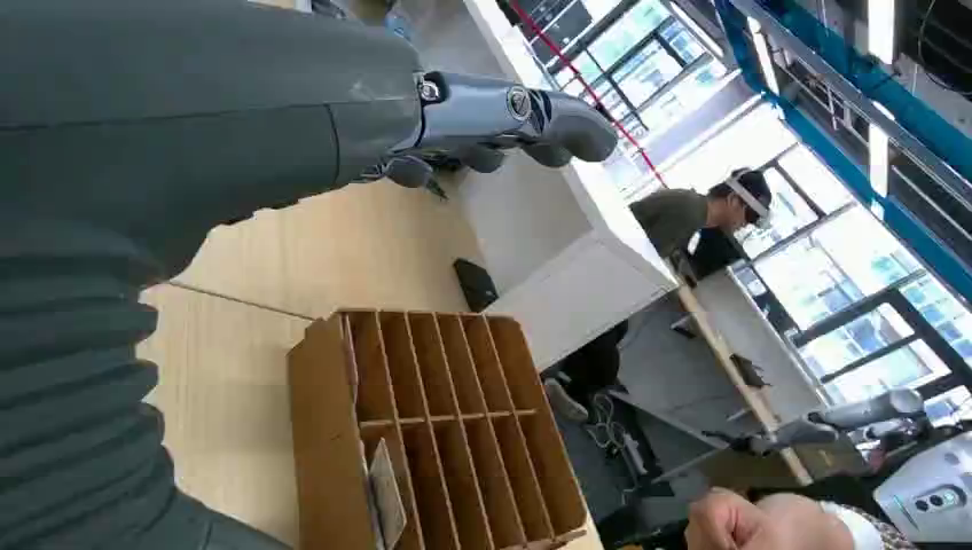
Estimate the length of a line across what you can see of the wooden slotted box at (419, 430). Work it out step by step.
Real size ~ 21.5 cm
Edges: (294, 430), (557, 430)
Size in the image = 557 - 294 = 263 px
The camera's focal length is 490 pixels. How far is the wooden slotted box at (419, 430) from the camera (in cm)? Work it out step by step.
Depth = focal length * real size / size in the image = 490 * 21.5 / 263 = 40.1 cm
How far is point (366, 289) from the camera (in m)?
0.572
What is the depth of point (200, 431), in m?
0.335
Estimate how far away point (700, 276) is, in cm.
250.3
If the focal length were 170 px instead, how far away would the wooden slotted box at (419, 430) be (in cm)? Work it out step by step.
Depth = focal length * real size / size in the image = 170 * 21.5 / 263 = 13.9 cm
